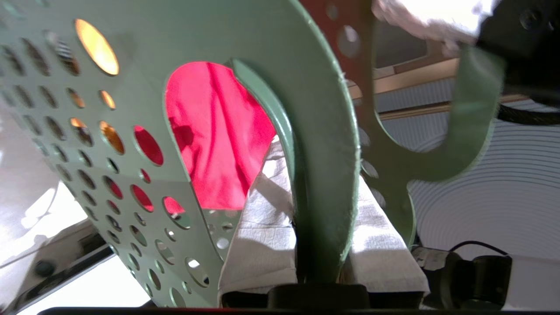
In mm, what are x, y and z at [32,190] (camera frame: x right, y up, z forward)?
(-502, -60, 570)

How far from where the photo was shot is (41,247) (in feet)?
1.887

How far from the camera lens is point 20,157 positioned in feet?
1.847

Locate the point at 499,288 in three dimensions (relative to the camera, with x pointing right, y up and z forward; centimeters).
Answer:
(28.3, -16.5, 36.1)

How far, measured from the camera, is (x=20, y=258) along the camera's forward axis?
21.84 inches

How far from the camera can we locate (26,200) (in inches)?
22.23

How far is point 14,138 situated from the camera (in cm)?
55.9

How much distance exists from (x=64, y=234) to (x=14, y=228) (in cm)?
8.0

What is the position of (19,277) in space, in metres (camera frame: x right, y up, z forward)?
(-0.510, -0.229, 0.553)

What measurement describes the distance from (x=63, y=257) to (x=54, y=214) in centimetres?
9.6

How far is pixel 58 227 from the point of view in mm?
594

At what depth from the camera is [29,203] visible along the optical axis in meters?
0.566

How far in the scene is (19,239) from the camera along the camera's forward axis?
554 mm

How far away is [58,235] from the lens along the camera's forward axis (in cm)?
59.4
